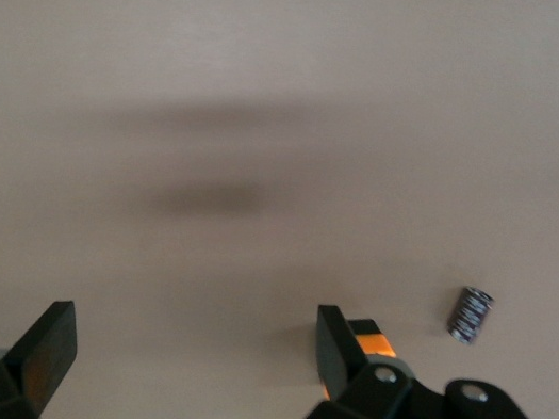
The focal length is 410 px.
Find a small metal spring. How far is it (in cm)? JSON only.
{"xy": [470, 313], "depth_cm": 48.7}
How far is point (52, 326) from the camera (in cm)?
13.1
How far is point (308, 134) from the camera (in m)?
0.46
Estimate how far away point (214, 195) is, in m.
0.47
